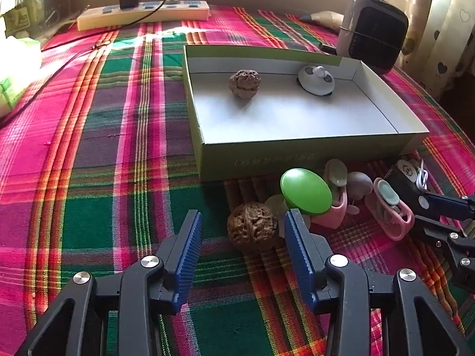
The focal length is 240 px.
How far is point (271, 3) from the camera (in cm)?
55.7
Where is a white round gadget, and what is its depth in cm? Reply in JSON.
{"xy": [316, 80], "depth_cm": 25.4}
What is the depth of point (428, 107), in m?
0.343
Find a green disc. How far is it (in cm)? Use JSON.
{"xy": [305, 191], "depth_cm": 12.7}
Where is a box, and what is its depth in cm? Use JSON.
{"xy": [286, 127], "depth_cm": 21.1}
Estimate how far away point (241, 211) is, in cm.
12.6
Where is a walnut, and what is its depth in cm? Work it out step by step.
Location: (243, 83)
Edges: (228, 84), (259, 84)
Size in pixels = 259 − 228 = 31 px
Actual size ≈ 2.9 cm
Depth = focal length × actual size / size in pixels = 240 × 2.9 / 31 = 22.5 cm
